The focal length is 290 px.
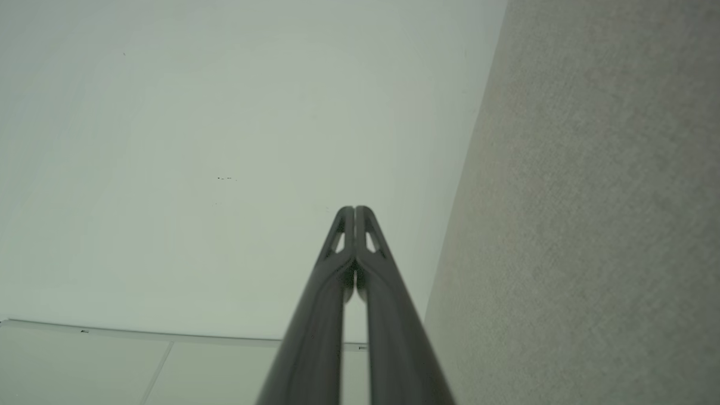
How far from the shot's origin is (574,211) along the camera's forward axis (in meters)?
0.191

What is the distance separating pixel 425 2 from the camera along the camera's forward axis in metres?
0.488

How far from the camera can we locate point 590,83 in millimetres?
178

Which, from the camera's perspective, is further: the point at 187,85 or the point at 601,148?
the point at 187,85

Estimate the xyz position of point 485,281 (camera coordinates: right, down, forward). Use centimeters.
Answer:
(13.7, 8.6, 32.3)

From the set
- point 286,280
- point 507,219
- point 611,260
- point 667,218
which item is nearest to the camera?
point 667,218

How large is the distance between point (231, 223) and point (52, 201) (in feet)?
1.632

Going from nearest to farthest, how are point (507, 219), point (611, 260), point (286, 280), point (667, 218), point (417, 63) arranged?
1. point (667, 218)
2. point (611, 260)
3. point (507, 219)
4. point (417, 63)
5. point (286, 280)

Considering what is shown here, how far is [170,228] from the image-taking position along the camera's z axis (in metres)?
0.721

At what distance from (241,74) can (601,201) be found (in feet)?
1.976

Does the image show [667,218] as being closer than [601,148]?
Yes

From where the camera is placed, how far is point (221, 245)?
742 mm

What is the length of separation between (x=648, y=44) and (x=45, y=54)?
86.0cm

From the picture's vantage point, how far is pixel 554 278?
0.209 m

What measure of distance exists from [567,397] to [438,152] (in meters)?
0.522

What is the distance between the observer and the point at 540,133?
0.229 metres

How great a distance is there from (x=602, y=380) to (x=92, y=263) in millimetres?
1140

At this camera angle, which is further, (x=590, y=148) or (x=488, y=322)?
(x=488, y=322)

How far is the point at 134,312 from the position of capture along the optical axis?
2.887 feet

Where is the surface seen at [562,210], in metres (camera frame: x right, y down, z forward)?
(0.140, 0.005, 0.202)

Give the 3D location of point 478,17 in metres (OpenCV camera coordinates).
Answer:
(0.206, -0.321, 0.499)

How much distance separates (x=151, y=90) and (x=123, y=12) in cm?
14.2

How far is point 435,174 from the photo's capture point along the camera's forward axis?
687mm
